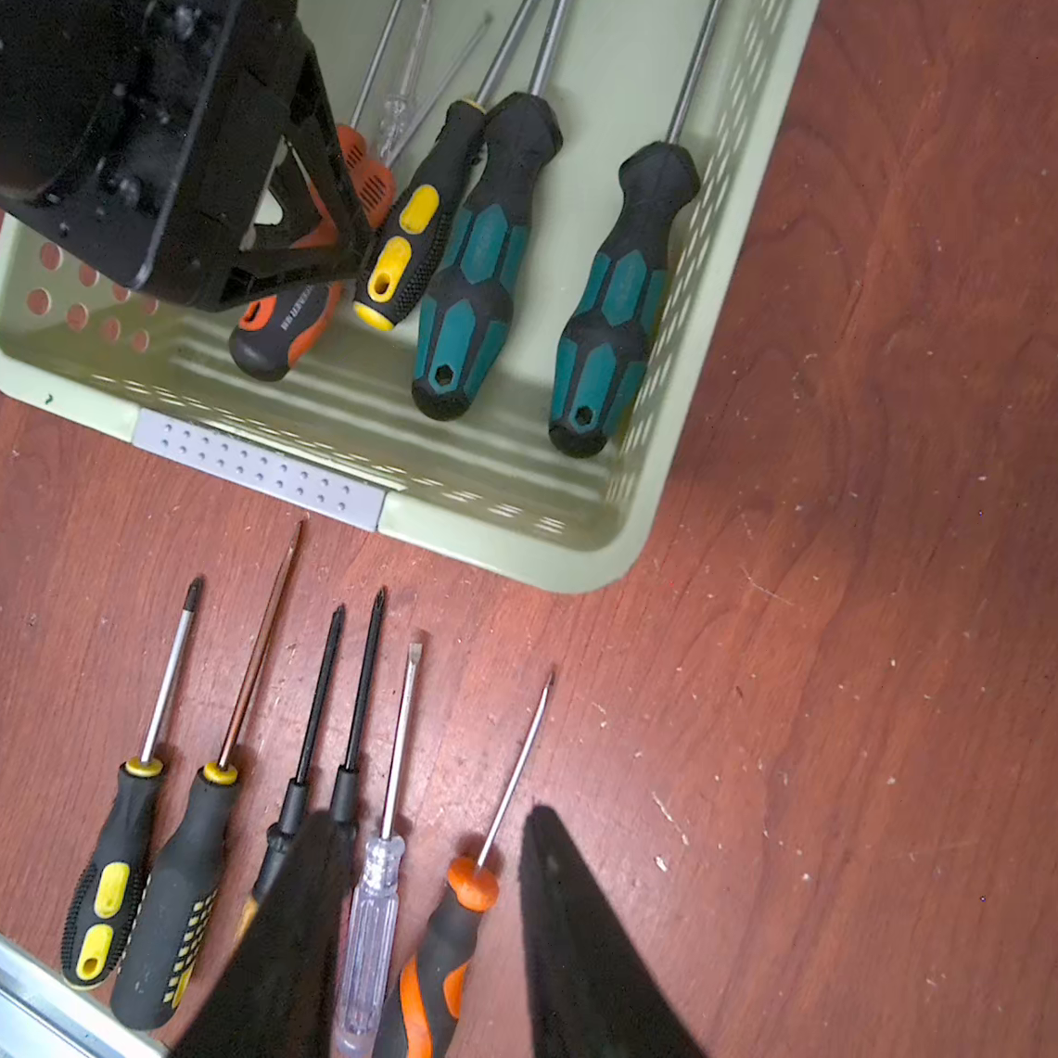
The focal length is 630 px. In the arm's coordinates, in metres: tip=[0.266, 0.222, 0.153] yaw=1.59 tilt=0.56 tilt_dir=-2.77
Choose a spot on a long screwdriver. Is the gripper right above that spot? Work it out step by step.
Long screwdriver: pixel (611, 329)
Spot straight below the gripper: (529, 663)
Gap right in the picture ≈ 0.029 m
Gap up in the picture ≈ 0.106 m
Picture right, in the arm's axes = (cos(yaw), sin(yaw)) = (cos(1.59), sin(1.59)) = (-0.019, 1.000)
Picture up, in the arm's axes = (-sin(yaw), cos(yaw)) = (-1.000, -0.019)
Move = gap right × picture right + gap up × picture up = 0.029 × (-0.019, 1.000) + 0.106 × (-1.000, -0.019) = (-0.107, 0.027) m
New position = tip + move = (0.266, 0.222) + (-0.107, 0.027) = (0.159, 0.249) m
Length of the move = √((-0.107)² + 0.027²) = 0.110 m
Lined up (within 0.02 m)? 0.110 ≥ 0.02, so no
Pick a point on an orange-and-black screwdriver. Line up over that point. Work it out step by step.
Orange-and-black screwdriver: pixel (420, 1017)
Spot straight below the gripper: (529, 663)
Gap right in the picture ≈ -0.036 m
Gap up in the picture ≈ -0.114 m
Picture right, in the arm's axes = (cos(yaw), sin(yaw)) = (cos(1.59), sin(1.59)) = (-0.019, 1.000)
Picture up, in the arm's axes = (-sin(yaw), cos(yaw)) = (-1.000, -0.019)
Move = gap right × picture right + gap up × picture up = -0.036 × (-0.019, 1.000) + (-0.114) × (-1.000, -0.019) = (0.115, -0.034) m
New position = tip + move = (0.266, 0.222) + (0.115, -0.034) = (0.381, 0.188) m
Length of the move = √(0.115² + (-0.034)²) = 0.120 m
Lined up already (within 0.02 m)? 0.120 ≥ 0.02, so no
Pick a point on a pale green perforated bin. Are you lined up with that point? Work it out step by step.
Pale green perforated bin: pixel (110, 349)
Spot straight below the gripper: (529, 663)
Gap right in the picture ≈ -0.159 m
Gap up in the picture ≈ 0.110 m
Picture right, in the arm's axes = (cos(yaw), sin(yaw)) = (cos(1.59), sin(1.59)) = (-0.019, 1.000)
Picture up, in the arm's axes = (-sin(yaw), cos(yaw)) = (-1.000, -0.019)
Move = gap right × picture right + gap up × picture up = -0.159 × (-0.019, 1.000) + 0.110 × (-1.000, -0.019) = (-0.107, -0.161) m
New position = tip + move = (0.266, 0.222) + (-0.107, -0.161) = (0.159, 0.061) m
Length of the move = √((-0.107)² + (-0.161)²) = 0.193 m
Lined up (within 0.02 m)? 0.193 ≥ 0.02, so no
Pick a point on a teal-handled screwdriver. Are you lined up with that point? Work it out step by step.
Teal-handled screwdriver: pixel (469, 302)
Spot straight below the gripper: (529, 663)
Gap right in the picture ≈ -0.018 m
Gap up in the picture ≈ 0.117 m
Picture right, in the arm's axes = (cos(yaw), sin(yaw)) = (cos(1.59), sin(1.59)) = (-0.019, 1.000)
Picture up, in the arm's axes = (-sin(yaw), cos(yaw)) = (-1.000, -0.019)
Move = gap right × picture right + gap up × picture up = -0.018 × (-0.019, 1.000) + 0.117 × (-1.000, -0.019) = (-0.117, -0.020) m
New position = tip + move = (0.266, 0.222) + (-0.117, -0.020) = (0.149, 0.202) m
Length of the move = √((-0.117)² + (-0.020)²) = 0.119 m
Lined up (within 0.02 m)? 0.119 ≥ 0.02, so no
